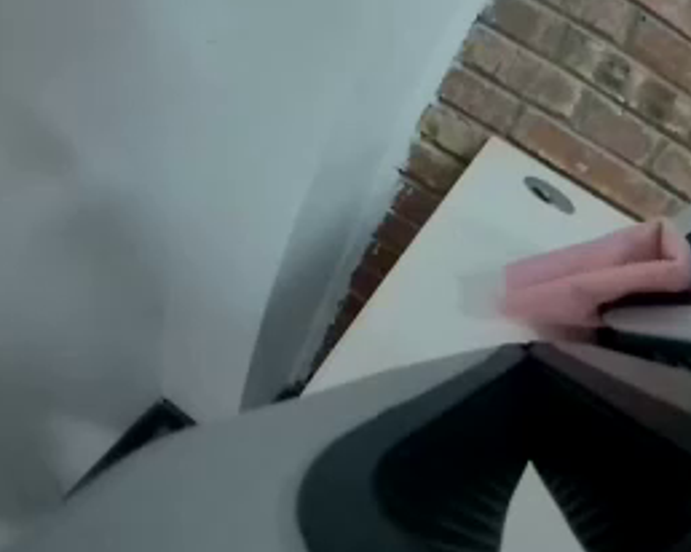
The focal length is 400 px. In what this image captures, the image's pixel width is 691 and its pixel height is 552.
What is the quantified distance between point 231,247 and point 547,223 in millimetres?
345

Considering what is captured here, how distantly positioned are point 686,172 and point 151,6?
0.663 m

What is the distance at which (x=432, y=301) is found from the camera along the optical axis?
22.1cm

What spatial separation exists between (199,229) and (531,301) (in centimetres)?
40.9

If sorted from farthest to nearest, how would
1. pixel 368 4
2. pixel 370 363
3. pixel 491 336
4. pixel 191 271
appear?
pixel 191 271, pixel 368 4, pixel 491 336, pixel 370 363

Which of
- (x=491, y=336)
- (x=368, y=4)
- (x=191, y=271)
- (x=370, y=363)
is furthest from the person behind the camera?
(x=191, y=271)

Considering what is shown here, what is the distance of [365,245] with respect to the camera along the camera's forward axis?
0.650 m

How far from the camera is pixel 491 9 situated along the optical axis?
393 millimetres

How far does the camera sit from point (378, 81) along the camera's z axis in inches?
14.67

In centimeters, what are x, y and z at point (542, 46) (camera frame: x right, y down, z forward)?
(22.0, -27.0, 38.7)

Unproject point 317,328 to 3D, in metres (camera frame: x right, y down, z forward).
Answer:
(-0.050, 0.091, 0.769)

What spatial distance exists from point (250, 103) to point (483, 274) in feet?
0.888

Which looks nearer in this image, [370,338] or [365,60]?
[370,338]

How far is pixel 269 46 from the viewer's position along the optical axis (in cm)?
33.8

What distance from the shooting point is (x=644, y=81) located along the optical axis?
346mm

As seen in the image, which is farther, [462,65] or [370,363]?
[462,65]

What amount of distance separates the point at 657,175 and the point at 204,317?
2.056 ft

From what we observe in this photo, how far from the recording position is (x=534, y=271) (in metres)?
0.184

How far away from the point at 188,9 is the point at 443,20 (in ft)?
0.880

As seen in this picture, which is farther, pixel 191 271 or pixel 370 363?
pixel 191 271

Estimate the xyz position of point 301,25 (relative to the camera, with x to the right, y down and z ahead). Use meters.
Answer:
(-0.051, -0.204, 0.313)

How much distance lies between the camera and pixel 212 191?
1.492 ft

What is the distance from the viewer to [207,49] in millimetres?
372
